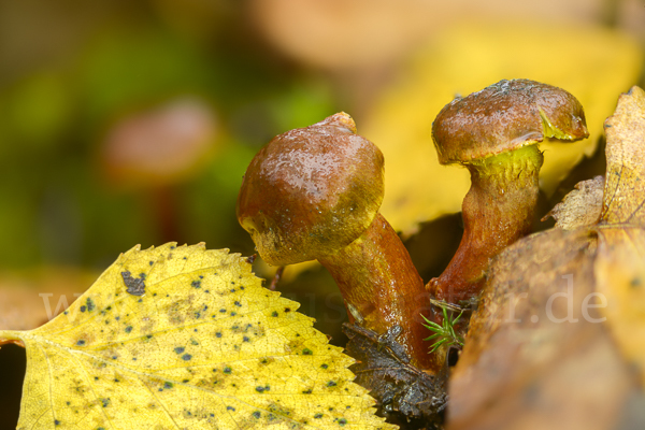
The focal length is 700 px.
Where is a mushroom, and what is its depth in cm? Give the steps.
Position in the image: (334, 223)
Edge pixels: (274, 139), (429, 358)
Apparent span = √((429 - 274)² + (358 - 139)²) = 268 px
Actual span ≈ 3.1 cm
Depth = focal length · actual span / apparent span = 700 · 3.1 / 268 = 8.1 cm
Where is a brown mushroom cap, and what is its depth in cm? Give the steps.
Position in the image: (505, 120)
Edge pixels: (432, 134), (581, 105)
Apparent span = √((581 - 432)² + (134 - 105)²) = 152 px
Actual span ≈ 1.8 cm
Depth = focal length · actual span / apparent span = 700 · 1.8 / 152 = 8.3 cm
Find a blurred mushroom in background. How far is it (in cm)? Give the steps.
Position in the image: (160, 155)
Edge pixels: (139, 192), (191, 99)
Apparent span = √((191 - 139)² + (192 - 99)²) = 107 px
Actual span ≈ 2.0 cm
Depth = focal length · actual span / apparent span = 700 · 2.0 / 107 = 13.1 cm
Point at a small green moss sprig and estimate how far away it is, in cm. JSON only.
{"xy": [444, 328], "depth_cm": 8.2}
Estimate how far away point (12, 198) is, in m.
0.130
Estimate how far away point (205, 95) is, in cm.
13.4
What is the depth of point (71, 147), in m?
0.133
